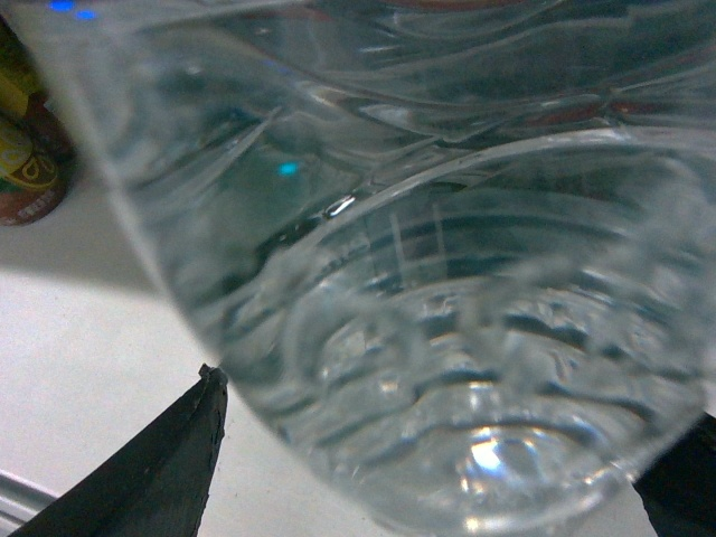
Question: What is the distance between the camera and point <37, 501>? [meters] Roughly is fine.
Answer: 0.21

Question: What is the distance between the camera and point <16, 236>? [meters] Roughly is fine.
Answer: 0.33

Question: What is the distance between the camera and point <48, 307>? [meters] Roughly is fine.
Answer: 0.28

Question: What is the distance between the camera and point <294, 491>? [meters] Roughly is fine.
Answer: 0.18

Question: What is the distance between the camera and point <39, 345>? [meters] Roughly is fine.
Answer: 0.26

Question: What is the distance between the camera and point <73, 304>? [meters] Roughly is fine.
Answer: 0.27

